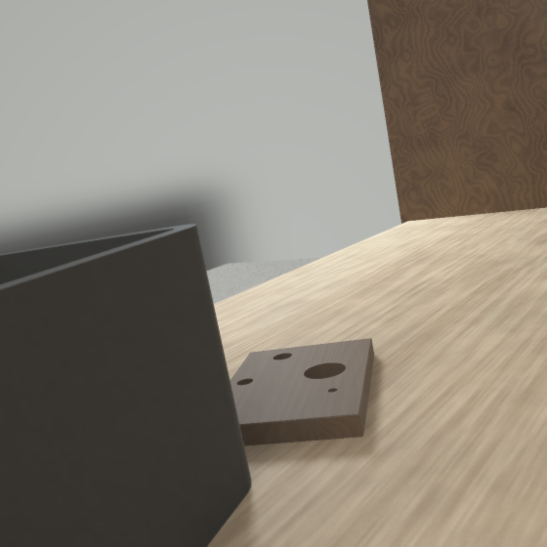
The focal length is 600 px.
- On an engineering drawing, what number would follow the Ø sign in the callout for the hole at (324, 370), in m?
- About 0.023 m.
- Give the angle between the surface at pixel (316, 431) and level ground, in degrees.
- About 90°.
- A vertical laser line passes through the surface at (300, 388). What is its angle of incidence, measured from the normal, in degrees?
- About 0°.
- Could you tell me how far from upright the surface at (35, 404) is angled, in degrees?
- About 0°.
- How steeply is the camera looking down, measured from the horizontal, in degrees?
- About 10°.
